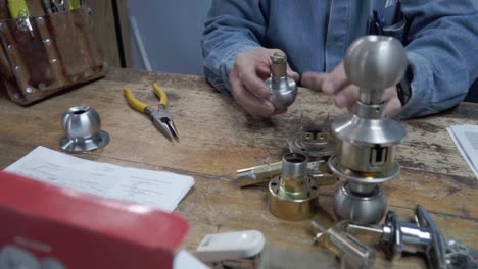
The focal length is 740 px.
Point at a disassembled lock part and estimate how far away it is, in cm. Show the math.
Pixel: (368, 129)
Endpoints: (360, 223), (378, 36)
Size in the image = sqrt((378 - 360)^2 + (223 - 36)^2) = 188 px
Physical size ≈ 16.5 cm
Depth = focal length * physical size / size in the image = 740 * 16.5 / 188 = 64.9 cm
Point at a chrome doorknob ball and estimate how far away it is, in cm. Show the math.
Pixel: (375, 62)
Endpoints: (345, 67), (405, 57)
Size in the image = sqrt((405 - 345)^2 + (67 - 57)^2) = 61 px
Physical size ≈ 5.1 cm
Depth = focal length * physical size / size in the image = 740 * 5.1 / 61 = 61.9 cm
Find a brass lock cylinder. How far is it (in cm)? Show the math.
Pixel: (293, 190)
Endpoints: (292, 219), (295, 153)
Size in the image = sqrt((295 - 292)^2 + (219 - 153)^2) = 66 px
Physical size ≈ 6.4 cm
Depth = focal length * physical size / size in the image = 740 * 6.4 / 66 = 71.8 cm
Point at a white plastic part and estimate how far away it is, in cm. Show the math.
Pixel: (231, 246)
Endpoints: (196, 251), (265, 240)
Size in the image = sqrt((265 - 196)^2 + (251 - 240)^2) = 70 px
Physical size ≈ 6.0 cm
Depth = focal length * physical size / size in the image = 740 * 6.0 / 70 = 63.4 cm
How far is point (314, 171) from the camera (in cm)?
75.2
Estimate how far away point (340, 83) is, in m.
0.79
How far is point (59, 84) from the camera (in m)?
1.02
